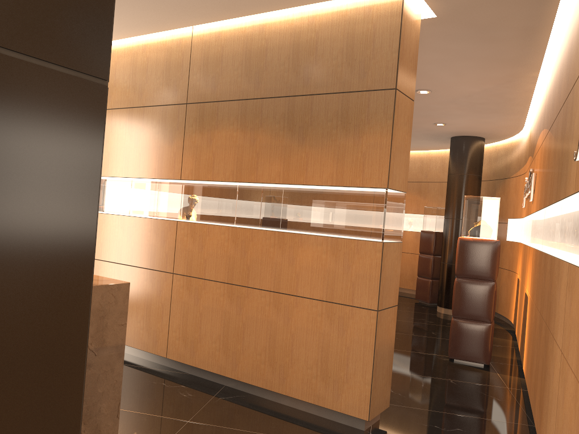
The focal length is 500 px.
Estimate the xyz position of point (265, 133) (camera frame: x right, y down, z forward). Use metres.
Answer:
(-0.21, -0.73, 4.39)

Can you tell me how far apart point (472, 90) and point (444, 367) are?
335 centimetres

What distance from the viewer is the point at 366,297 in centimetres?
382

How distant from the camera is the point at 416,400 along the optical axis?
4.59m

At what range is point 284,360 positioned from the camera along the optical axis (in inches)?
165

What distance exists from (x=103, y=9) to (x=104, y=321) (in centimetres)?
210

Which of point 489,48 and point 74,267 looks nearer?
point 74,267

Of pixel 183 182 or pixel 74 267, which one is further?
pixel 183 182

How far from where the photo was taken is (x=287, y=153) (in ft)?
14.0

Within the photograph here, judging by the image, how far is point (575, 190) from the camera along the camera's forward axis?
2.89m

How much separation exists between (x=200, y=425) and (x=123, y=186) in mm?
2749

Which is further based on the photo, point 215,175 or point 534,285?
point 534,285

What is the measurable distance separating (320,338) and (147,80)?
3.19 metres

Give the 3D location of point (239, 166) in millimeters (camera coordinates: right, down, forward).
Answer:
(-450, -457, 4533)

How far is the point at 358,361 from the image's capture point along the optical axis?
151 inches

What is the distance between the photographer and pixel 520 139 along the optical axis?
8.85 metres

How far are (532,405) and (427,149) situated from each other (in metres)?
7.76

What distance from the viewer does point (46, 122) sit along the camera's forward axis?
2.74 feet

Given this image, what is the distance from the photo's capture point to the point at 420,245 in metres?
10.5

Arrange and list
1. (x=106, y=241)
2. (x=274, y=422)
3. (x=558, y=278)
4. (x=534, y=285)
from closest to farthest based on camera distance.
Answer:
(x=558, y=278)
(x=274, y=422)
(x=534, y=285)
(x=106, y=241)

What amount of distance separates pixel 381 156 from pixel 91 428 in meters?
2.61

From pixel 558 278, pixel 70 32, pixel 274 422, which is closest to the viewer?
pixel 70 32

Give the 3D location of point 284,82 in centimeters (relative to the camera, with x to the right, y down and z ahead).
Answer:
(-4, -115, 430)
